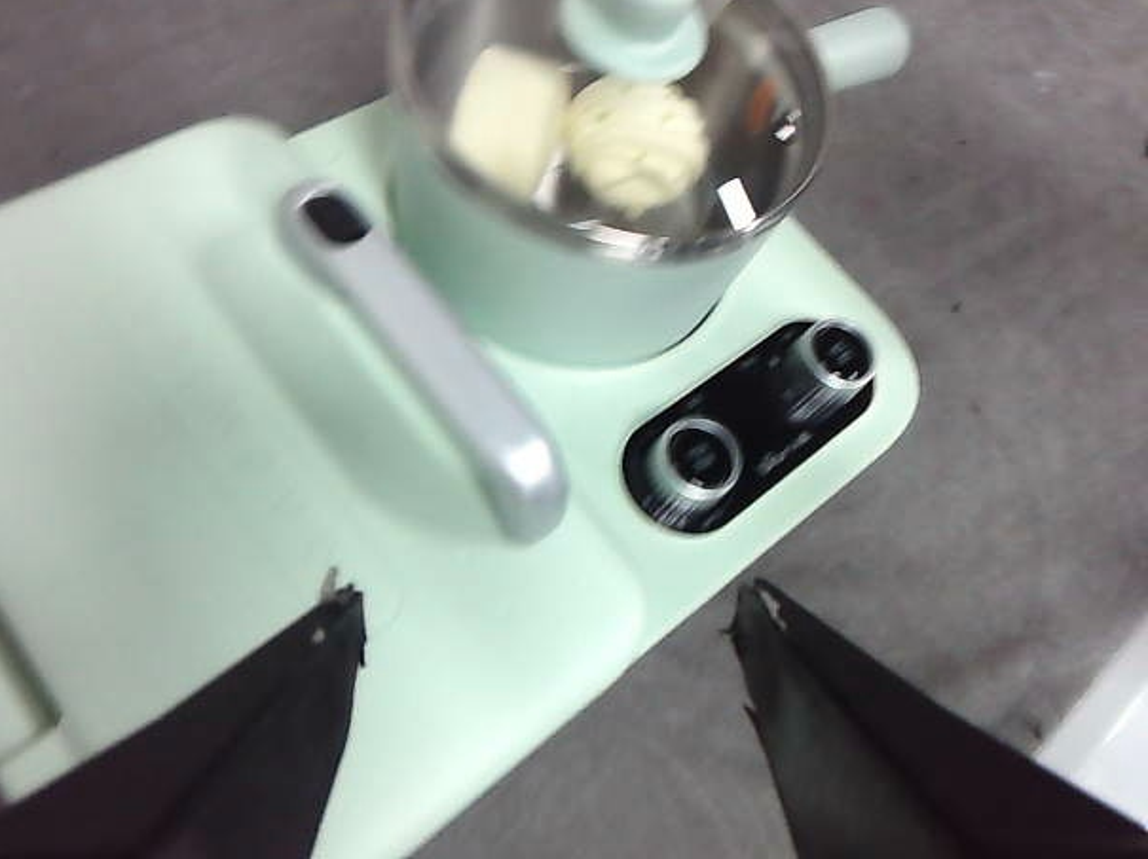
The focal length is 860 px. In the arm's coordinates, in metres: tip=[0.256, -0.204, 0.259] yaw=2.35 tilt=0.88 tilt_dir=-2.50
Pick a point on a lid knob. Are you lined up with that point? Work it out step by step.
Lid knob: pixel (630, 16)
Going straight down, the gripper lands at: (479, 731)
Error right in the image: about 0.033 m
Error up in the image: about 0.200 m
Image right, in the arm's axes = (cos(yaw), sin(yaw)) = (cos(2.35), sin(2.35)) = (-0.703, 0.711)
Image up, in the arm's axes = (-sin(yaw), cos(yaw)) = (-0.711, -0.703)
Move = error right * image right + error up * image up = 0.033 * (-0.703, 0.711) + 0.200 * (-0.711, -0.703) = (-0.165, -0.117) m
Target = tip + move = (0.256, -0.204) + (-0.165, -0.117) = (0.091, -0.321) m
Distance to move = sqrt((-0.165)^2 + (-0.117)^2) = 0.202 m
Lined up (within 0.02 m)? 0.202 >= 0.02, so no
